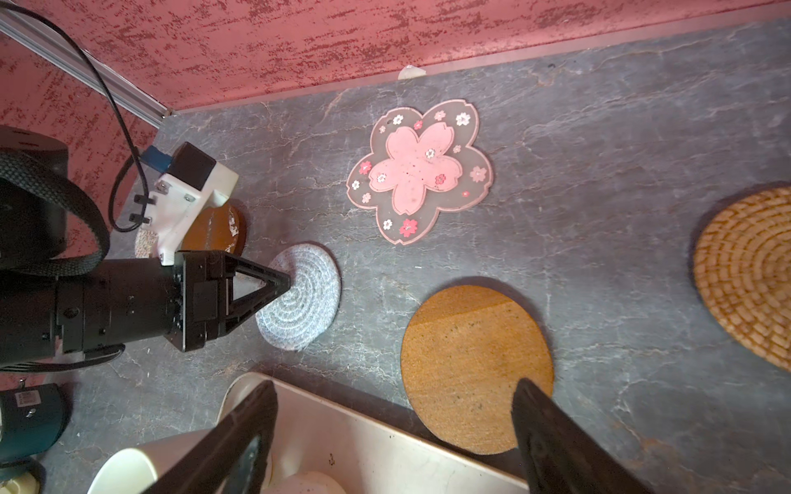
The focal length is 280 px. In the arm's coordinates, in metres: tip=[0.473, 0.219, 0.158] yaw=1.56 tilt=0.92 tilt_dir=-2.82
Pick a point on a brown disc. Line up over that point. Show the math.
Brown disc: at (471, 364)
Going straight down, the gripper lands at: (460, 381)
Gap right in the picture: about 0.009 m
Gap up in the picture: about 0.012 m
Picture right, in the arm's axes = (cos(yaw), sin(yaw)) = (cos(1.56), sin(1.56)) = (0.011, 1.000)
Picture up, in the arm's axes = (-sin(yaw), cos(yaw)) = (-1.000, 0.011)
Move = gap right * picture right + gap up * picture up = 0.009 * (0.011, 1.000) + 0.012 * (-1.000, 0.011) = (-0.012, 0.009) m
Target = tip + move = (0.473, 0.219) + (-0.012, 0.009) = (0.461, 0.228) m
Length of the move = sqrt((-0.012)^2 + 0.009^2) = 0.015 m
Lined up before the move (within 0.02 m)? 0.015 < 0.02, so yes
